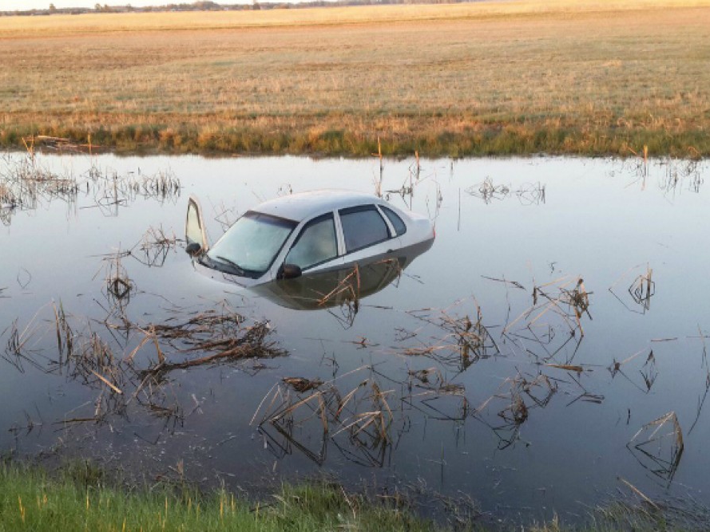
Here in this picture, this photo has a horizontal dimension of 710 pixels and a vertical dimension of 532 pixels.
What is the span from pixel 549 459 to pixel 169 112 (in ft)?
87.7

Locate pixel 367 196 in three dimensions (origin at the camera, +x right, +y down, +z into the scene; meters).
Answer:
(0.20, -1.09, 12.78)

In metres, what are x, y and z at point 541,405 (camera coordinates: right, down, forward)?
(2.04, 1.53, 8.89)

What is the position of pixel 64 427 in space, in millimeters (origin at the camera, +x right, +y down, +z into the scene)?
(-2981, 1662, 8298)

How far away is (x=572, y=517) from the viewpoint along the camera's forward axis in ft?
22.6

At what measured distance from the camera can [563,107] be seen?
31.2 metres

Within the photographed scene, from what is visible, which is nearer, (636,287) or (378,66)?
(636,287)

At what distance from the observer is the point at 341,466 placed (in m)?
7.69

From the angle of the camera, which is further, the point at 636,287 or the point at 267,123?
the point at 267,123

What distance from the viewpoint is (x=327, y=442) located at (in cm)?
811

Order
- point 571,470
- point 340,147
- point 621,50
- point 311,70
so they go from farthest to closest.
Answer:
point 621,50 > point 311,70 > point 340,147 > point 571,470

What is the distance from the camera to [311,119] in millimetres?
29750

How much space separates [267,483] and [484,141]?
19.1 meters

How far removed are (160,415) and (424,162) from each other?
15.4 metres

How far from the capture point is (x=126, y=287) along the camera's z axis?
12137 mm

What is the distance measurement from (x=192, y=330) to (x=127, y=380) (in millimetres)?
1272

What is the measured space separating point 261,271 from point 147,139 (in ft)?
54.8

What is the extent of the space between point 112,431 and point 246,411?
139 centimetres

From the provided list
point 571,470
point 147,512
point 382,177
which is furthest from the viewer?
point 382,177

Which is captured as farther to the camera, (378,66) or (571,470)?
(378,66)

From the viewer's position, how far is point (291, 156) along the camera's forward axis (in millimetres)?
23763

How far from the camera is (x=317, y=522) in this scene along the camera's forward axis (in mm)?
6200

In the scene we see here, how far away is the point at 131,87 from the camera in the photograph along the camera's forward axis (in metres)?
42.8
